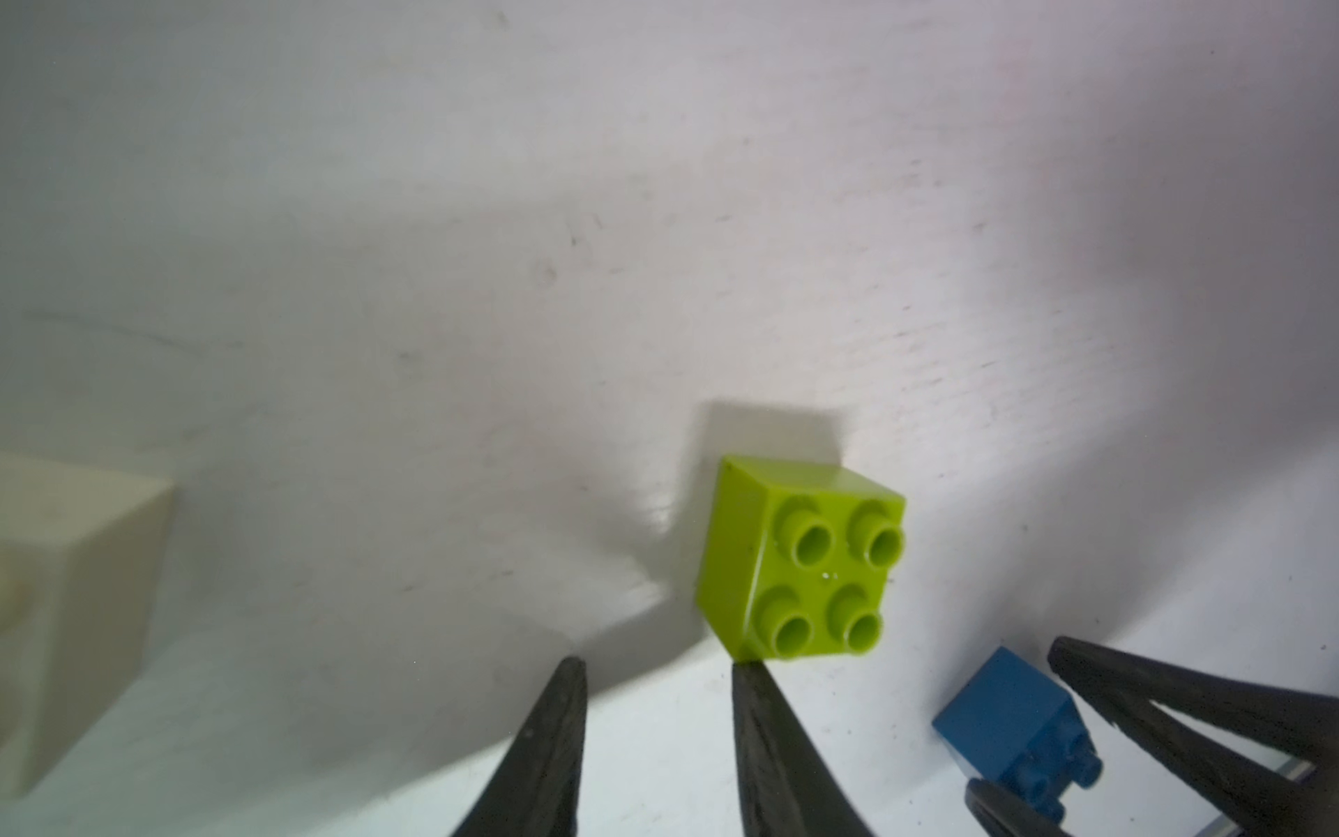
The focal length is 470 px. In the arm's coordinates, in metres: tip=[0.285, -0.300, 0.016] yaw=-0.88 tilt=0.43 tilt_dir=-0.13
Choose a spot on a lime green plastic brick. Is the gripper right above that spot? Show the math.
Lime green plastic brick: pixel (806, 524)
Going straight down, the gripper lands at: (653, 655)
Error right in the picture ≈ 0.022 m
Error up in the picture ≈ 0.034 m
Picture right, in the arm's axes = (cos(yaw), sin(yaw)) = (cos(-0.88), sin(-0.88)) = (0.637, -0.771)
Picture up, in the arm's axes = (-sin(yaw), cos(yaw)) = (0.771, 0.637)
Move = error right * picture right + error up * picture up = 0.022 * (0.637, -0.771) + 0.034 * (0.771, 0.637) = (0.040, 0.005) m
New position = tip + move = (0.285, -0.300) + (0.040, 0.005) = (0.325, -0.295) m
Length of the move = sqrt(0.040^2 + 0.005^2) = 0.040 m
Lined up (within 0.02 m)? 0.040 >= 0.02, so no
